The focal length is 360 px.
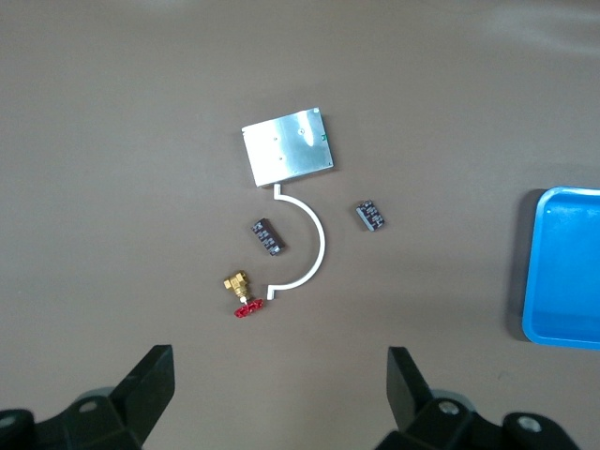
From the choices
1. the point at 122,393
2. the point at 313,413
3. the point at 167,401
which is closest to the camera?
the point at 122,393

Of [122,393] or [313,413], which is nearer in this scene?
[122,393]

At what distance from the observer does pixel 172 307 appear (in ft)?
2.14

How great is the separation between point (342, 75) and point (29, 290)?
683 millimetres

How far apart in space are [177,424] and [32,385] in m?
0.28

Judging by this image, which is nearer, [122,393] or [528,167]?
[122,393]

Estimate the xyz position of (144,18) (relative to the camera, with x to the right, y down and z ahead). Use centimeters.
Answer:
(-27.4, -36.5, 62.3)

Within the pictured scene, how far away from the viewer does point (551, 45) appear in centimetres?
59.9

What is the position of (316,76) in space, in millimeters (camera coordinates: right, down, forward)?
(23, -261, 618)

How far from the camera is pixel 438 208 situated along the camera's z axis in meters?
0.62

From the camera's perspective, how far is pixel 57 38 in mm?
631

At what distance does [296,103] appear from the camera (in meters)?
0.62

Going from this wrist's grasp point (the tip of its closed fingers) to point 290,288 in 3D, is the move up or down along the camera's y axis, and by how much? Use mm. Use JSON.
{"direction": "down", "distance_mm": 42}

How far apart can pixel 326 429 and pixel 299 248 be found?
0.33 m

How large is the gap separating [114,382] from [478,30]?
2.925 ft

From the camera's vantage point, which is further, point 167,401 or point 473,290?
point 473,290

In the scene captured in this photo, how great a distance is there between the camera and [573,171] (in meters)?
0.61

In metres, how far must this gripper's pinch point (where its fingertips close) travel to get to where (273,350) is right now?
0.51

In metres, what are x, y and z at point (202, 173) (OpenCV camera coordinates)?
(-0.177, -0.097, 0.636)

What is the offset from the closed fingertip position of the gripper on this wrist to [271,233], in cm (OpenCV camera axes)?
(-4.3, -5.4, 45.1)

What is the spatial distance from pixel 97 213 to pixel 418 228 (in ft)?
1.87

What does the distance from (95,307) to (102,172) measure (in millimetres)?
246

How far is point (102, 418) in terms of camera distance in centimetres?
9.9

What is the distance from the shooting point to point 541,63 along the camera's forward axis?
1.974 feet

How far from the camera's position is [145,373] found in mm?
125

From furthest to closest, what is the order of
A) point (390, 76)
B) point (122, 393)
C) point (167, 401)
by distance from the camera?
point (390, 76)
point (167, 401)
point (122, 393)

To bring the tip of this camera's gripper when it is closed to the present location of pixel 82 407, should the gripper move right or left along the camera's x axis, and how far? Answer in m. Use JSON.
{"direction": "left", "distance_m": 0.053}
